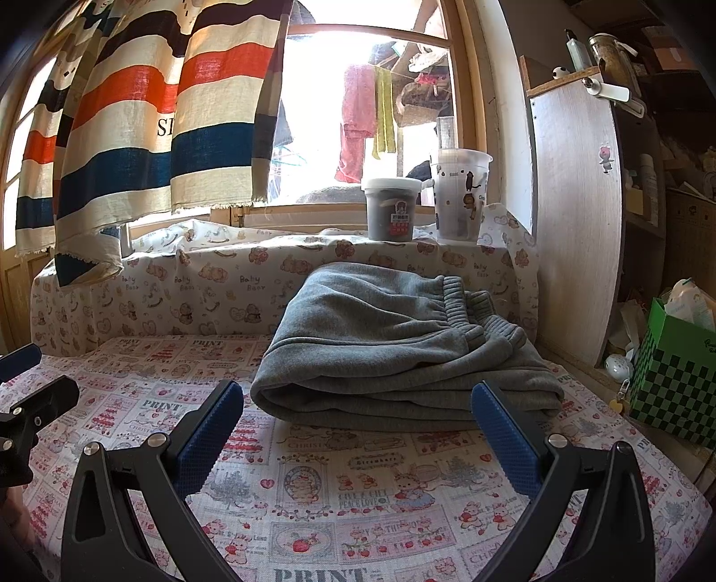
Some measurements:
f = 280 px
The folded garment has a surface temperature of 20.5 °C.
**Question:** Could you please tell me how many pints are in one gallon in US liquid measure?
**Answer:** There are 8 US liquid pints in one US gallon.

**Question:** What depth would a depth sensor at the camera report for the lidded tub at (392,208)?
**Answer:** It's roughly 426 mm from the lens.

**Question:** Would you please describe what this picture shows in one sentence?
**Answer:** A folded grey garment lies on a surface covered with printed cloth in front of a bright window, with a striped curtain on the left, two tubs by the window, and black gripper jaws in the foreground.

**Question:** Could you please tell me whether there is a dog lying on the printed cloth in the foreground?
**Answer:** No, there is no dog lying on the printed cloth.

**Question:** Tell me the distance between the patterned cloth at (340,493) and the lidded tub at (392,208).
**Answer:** It comes to 396 mm.

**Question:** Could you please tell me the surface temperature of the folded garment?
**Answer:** The surface temperature of the folded garment is 20.5 °C.

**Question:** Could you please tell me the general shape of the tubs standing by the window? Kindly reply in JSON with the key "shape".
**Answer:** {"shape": "cylindrical"}

